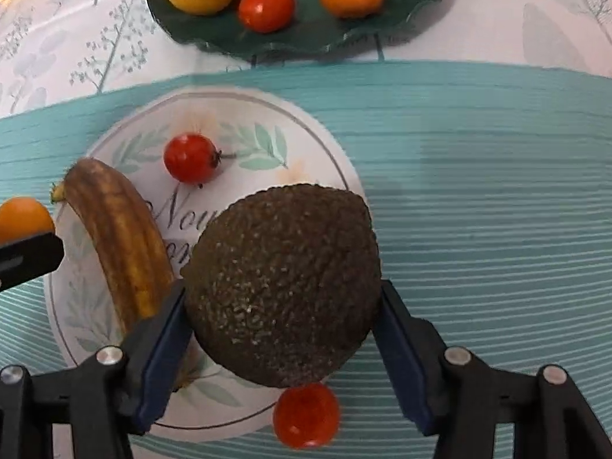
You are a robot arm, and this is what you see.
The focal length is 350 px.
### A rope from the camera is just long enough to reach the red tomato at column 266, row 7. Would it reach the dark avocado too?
Yes.

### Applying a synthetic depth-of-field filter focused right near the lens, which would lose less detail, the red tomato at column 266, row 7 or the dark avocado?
The dark avocado.

